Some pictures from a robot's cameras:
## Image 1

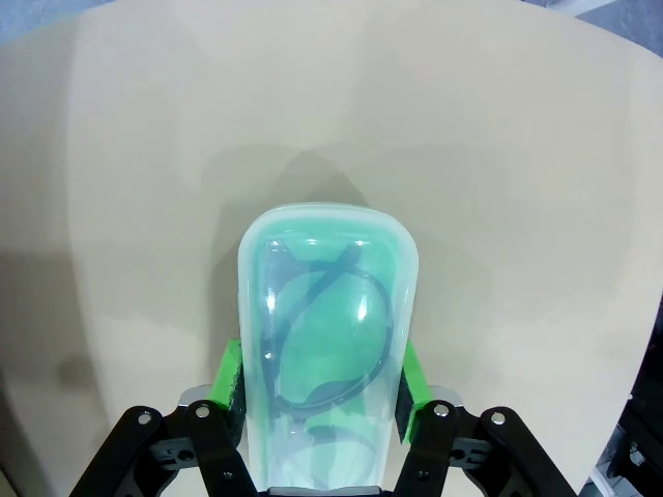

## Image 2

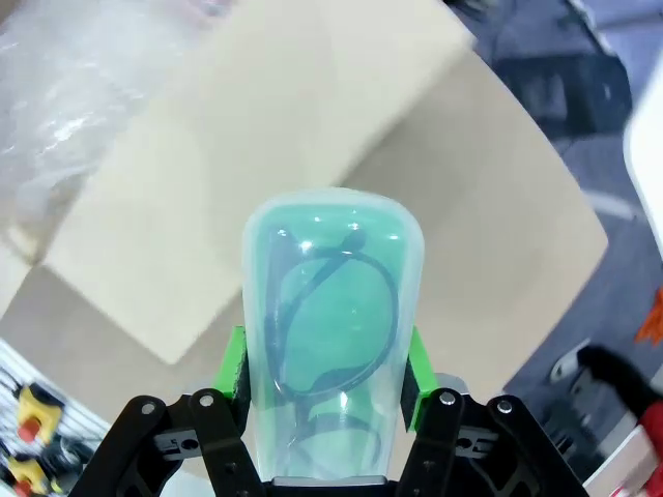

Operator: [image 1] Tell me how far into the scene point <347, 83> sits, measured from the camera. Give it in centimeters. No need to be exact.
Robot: Looking through the camera, point <347, 83> is about 13 cm away.
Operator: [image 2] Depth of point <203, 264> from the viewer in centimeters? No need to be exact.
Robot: The scene depth at point <203, 264> is 24 cm.
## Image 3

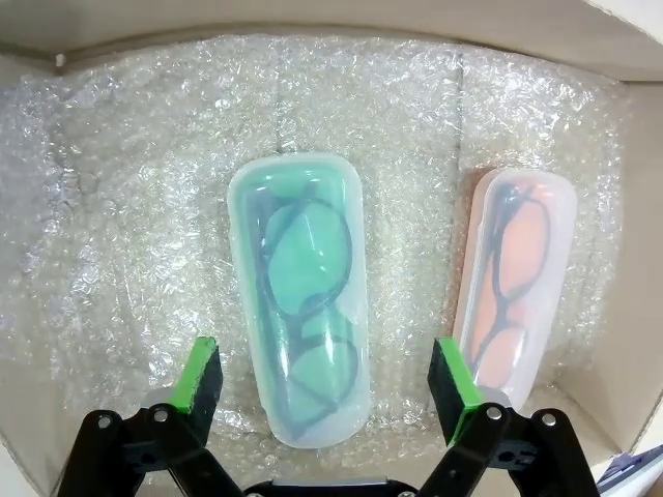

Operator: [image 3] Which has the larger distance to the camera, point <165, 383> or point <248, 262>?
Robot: Ranking point <165, 383> and point <248, 262> by depth, the farther comes out as point <165, 383>.
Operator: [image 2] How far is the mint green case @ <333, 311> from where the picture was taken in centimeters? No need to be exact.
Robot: The camera sees the mint green case @ <333, 311> at a depth of 12 cm.
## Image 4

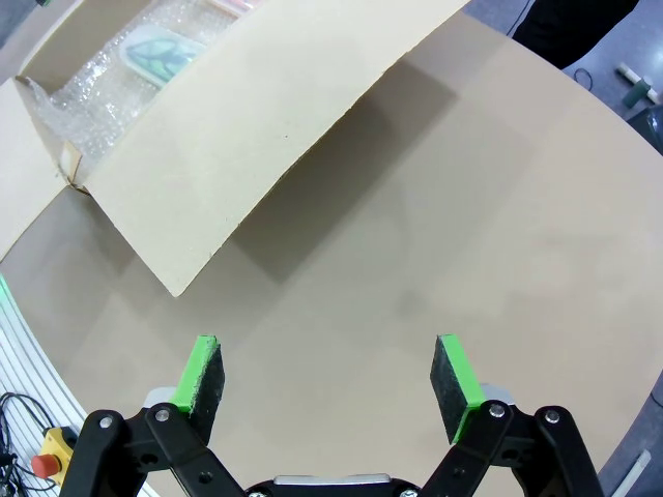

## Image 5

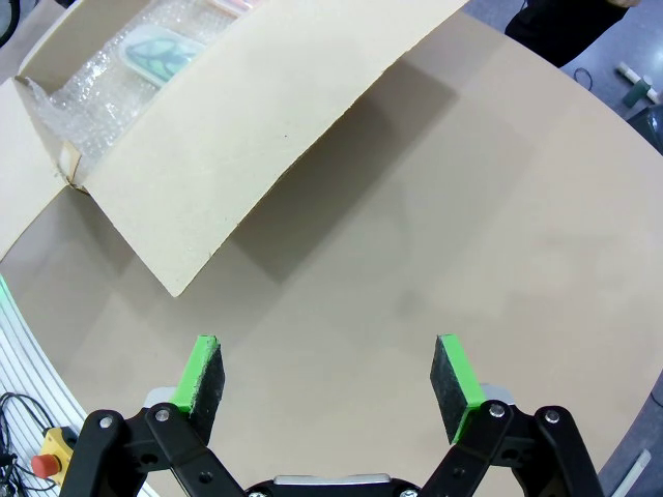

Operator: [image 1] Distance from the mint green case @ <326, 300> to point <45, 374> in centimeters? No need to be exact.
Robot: The segment joining point <45, 374> and the mint green case @ <326, 300> has a length of 18 cm.
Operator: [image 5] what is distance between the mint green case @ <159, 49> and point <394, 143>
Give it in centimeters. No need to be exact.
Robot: The estimated distance from point <394, 143> to the mint green case @ <159, 49> is 30 cm.
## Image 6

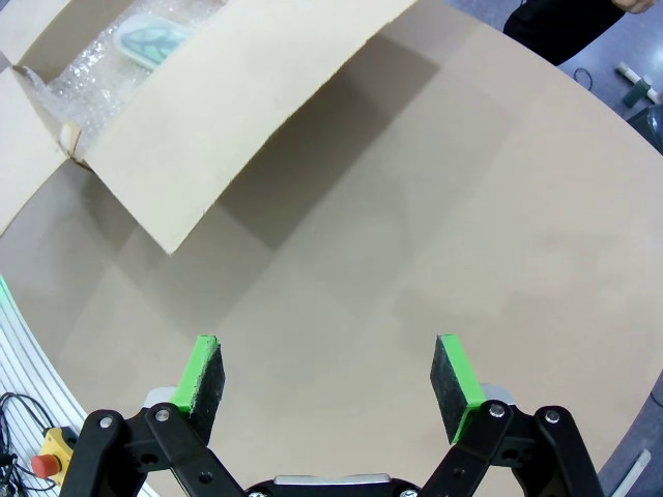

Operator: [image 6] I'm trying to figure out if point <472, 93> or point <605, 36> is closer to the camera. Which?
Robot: Between point <472, 93> and point <605, 36>, the one that comes first in depth is point <472, 93>.
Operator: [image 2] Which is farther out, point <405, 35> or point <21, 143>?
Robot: Comparing point <405, 35> with point <21, 143>, the object at greater depth is point <21, 143>.
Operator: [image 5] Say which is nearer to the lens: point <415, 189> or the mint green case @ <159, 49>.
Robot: Between point <415, 189> and the mint green case @ <159, 49>, the one closer to the camera is point <415, 189>.
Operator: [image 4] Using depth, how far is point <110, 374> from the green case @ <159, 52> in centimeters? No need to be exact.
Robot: Measured in 3D, the distance from point <110, 374> to the green case @ <159, 52> is 36 cm.
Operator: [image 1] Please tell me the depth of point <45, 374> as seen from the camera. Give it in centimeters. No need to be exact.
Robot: Point <45, 374> is at a depth of 17 cm.
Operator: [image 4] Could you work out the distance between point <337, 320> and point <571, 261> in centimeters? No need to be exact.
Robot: A straight line from point <337, 320> to point <571, 261> would be 21 cm long.
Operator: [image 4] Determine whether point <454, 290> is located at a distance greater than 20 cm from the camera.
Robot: yep
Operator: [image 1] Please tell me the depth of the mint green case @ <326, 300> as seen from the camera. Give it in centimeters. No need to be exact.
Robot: The distance between the camera and the mint green case @ <326, 300> comes out to 12 cm.
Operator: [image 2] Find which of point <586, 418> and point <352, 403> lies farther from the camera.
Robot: Of the two, point <586, 418> and point <352, 403>, the farther is point <586, 418>.
